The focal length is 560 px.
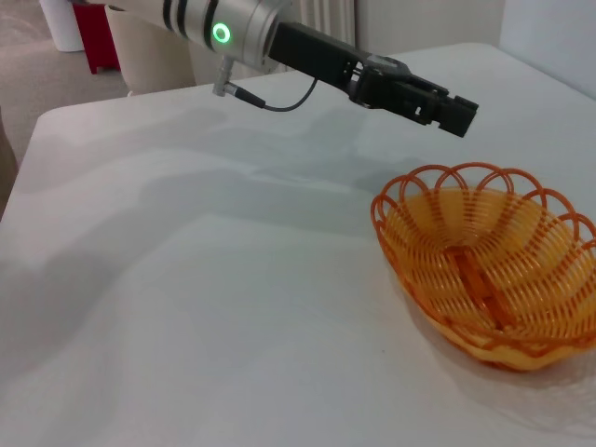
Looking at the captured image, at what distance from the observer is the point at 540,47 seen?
2.289ft

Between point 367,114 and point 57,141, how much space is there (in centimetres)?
34.1

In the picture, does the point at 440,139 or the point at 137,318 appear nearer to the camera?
the point at 137,318

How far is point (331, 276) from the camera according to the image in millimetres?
393

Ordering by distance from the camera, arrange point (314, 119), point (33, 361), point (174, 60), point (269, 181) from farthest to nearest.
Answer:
point (174, 60) > point (314, 119) > point (269, 181) > point (33, 361)

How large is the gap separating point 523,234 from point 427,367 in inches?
4.93

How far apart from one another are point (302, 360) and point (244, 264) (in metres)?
0.106

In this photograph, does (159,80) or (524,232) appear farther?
(159,80)

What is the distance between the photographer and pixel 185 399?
0.313m

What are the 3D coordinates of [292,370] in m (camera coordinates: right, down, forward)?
(-0.006, 0.084, 0.324)

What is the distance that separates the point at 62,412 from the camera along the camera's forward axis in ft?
1.027

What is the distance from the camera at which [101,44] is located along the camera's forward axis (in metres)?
2.711

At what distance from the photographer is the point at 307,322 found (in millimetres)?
356

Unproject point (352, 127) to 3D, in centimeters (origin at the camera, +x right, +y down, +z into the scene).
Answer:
(5.1, -10.3, 59.5)

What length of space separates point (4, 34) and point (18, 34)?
7.8 centimetres

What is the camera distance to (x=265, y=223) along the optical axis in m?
0.455

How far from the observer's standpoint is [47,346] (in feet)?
1.170

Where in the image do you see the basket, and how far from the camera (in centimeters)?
(490,265), 37.9 centimeters
